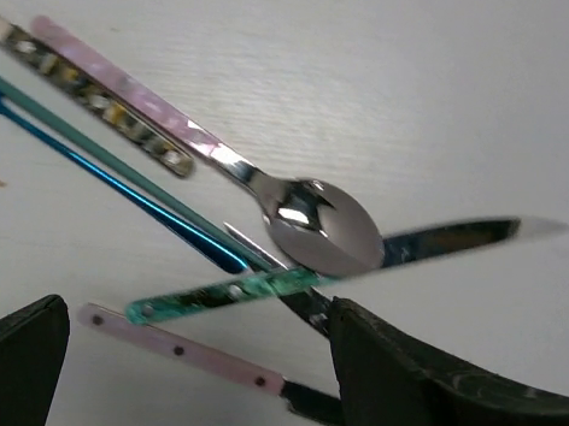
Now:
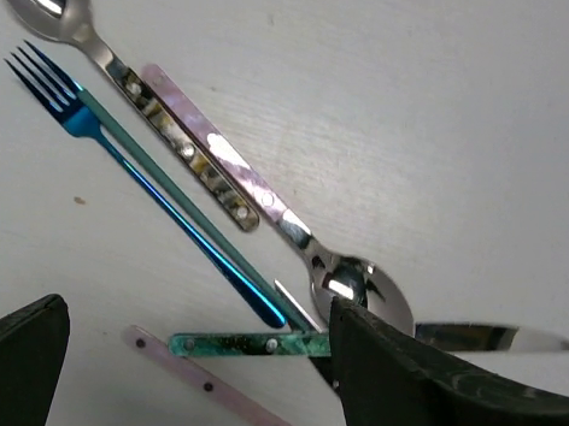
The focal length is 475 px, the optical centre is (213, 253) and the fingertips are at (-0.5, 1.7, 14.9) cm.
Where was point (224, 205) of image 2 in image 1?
[152, 153]
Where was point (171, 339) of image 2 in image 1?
[128, 309]
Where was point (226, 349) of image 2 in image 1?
[187, 307]
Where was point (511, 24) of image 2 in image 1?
out of view
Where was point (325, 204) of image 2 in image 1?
[261, 129]
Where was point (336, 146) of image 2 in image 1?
[261, 63]
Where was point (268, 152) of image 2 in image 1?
[187, 85]
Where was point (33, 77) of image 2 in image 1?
out of view
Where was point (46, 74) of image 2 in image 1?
out of view
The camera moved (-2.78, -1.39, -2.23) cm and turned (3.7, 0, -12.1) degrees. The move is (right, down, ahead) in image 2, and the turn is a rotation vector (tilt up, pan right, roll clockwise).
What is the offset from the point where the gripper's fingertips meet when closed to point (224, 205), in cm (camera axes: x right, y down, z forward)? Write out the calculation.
Match in image 1: (152, 153)
Lens distortion: small
With the camera's turn undone = (152, 153) rotated by (-3.7, 0, 12.1) degrees = (172, 174)
Shift in x = 172 - 224 = -52 px
Pixels from centre = 172 - 213 = -41 px
Depth = (focal length * move right - pixels from centre * move ahead) / shift = (475 * (-2.78) - (-41) * (-2.23)) / (-52) = (-1320.5 - 91.43) / (-52) = -1411.93 / (-52) = 27.2 cm
Right of the camera = (x - centre x) * depth / focal length = (224 - 213) * 27.2 / 475 = 0.6 cm
Down from the camera = (y - centre y) * depth / focal length = (205 - 253) * 27.2 / 475 = -2.7 cm
Offset = (right, down, depth) - fingertips = (0.6, -2.7, 27.2) - (-0.5, 1.7, 14.9) = (1.1, -4.4, 12.3) cm
Between the fingers? no
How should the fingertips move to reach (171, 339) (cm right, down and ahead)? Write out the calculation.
Match in image 1: (128, 309)
Lens distortion: small
With the camera's turn undone = (128, 309) rotated by (-3.7, 0, 12.1) degrees = (114, 321)
Shift in x = 114 - 171 = -57 px
Pixels from centre = 114 - 213 = -99 px
Depth = (focal length * move right - pixels from centre * move ahead) / shift = (475 * (-2.78) - (-99) * (-2.23)) / (-57) = (-1320.5 - 220.77) / (-57) = -1541.27 / (-57) = 27.0 cm
Right of the camera = (x - centre x) * depth / focal length = (171 - 213) * 27.0 / 475 = -2.4 cm
Down from the camera = (y - centre y) * depth / focal length = (339 - 253) * 27.0 / 475 = 4.9 cm
Offset = (right, down, depth) - fingertips = (-2.4, 4.9, 27.0) - (-0.5, 1.7, 14.9) = (-1.9, 3.2, 12.1) cm
Between the fingers? no
